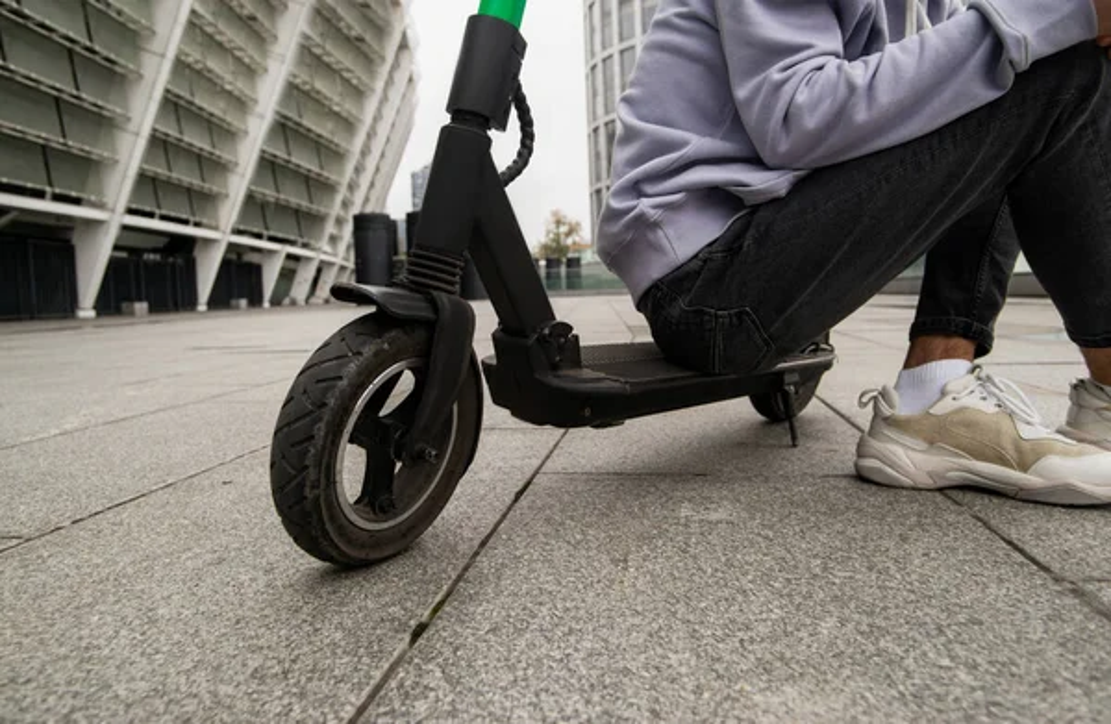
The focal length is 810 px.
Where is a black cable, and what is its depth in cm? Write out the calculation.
Location: (524, 137)
Edge pixels: (515, 180), (523, 87)
Apparent size = √((523 - 515)² + (180 - 87)²) = 93 px
Physical size ≈ 10.8 cm
Depth = focal length · physical size / apparent size = 810 · 10.8 / 93 = 94.1 cm
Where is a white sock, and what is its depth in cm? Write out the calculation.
Location: (926, 384)
Edge pixels: (898, 402), (965, 360)
Apparent size = √((965 - 898)² + (402 - 360)²) = 79 px
Physical size ≈ 10.3 cm
Depth = focal length · physical size / apparent size = 810 · 10.3 / 79 = 105.6 cm
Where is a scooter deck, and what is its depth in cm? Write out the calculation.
Location: (630, 384)
Edge pixels: (493, 395), (830, 365)
Apparent size = √((830 - 493)² + (395 - 365)²) = 338 px
Physical size ≈ 38.9 cm
Depth = focal length · physical size / apparent size = 810 · 38.9 / 338 = 93.2 cm
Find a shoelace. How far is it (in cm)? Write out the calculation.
Location: (1004, 397)
Edge pixels: (973, 374), (1047, 426)
Apparent size = √((1047 - 973)² + (426 - 374)²) = 90 px
Physical size ≈ 11.4 cm
Depth = focal length · physical size / apparent size = 810 · 11.4 / 90 = 102.6 cm
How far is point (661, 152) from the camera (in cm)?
98.0
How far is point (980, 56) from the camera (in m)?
0.837
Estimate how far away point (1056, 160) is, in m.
0.915
